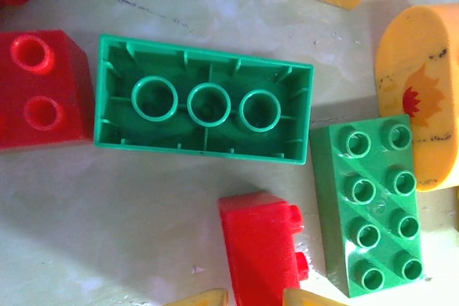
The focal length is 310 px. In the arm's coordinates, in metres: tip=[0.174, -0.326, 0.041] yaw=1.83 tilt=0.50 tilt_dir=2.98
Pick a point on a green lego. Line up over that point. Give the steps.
Green lego: at (194, 107)
Spot straight below the gripper: (254, 284)
Offset right in the picture ≈ -0.017 m
Offset up in the picture ≈ 0.055 m
Picture right, in the arm's axes = (cos(yaw), sin(yaw)) = (cos(1.83), sin(1.83)) = (-0.256, 0.967)
Picture up, in the arm's axes = (-sin(yaw), cos(yaw)) = (-0.967, -0.256)
Move = offset right × picture right + offset up × picture up = -0.017 × (-0.256, 0.967) + 0.055 × (-0.967, -0.256) = (-0.049, -0.031) m
Target = tip + move = (0.174, -0.326) + (-0.049, -0.031) = (0.125, -0.357) m
Length of the move = √((-0.049)² + (-0.031)²) = 0.058 m
Lined up already (within 0.02 m)? 0.058 ≥ 0.02, so no
